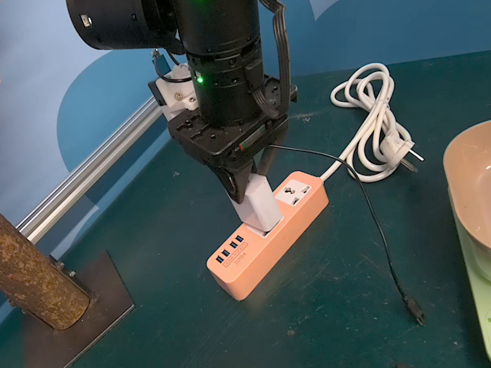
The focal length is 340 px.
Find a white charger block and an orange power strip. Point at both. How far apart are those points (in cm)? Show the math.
White charger block: pixel (259, 211), depth ≈ 33.8 cm
Orange power strip: pixel (249, 254), depth ≈ 34.4 cm
Gap across the image ≈ 4.3 cm
Depth gap = 34.4 - 33.8 = 0.6 cm
Straight-line distance = √(gap across the image² + depth gap²) = √(4.3² + 0.6²) = 4.3 cm
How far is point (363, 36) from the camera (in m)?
0.576
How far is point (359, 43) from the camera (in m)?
0.585
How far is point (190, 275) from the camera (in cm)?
39.5
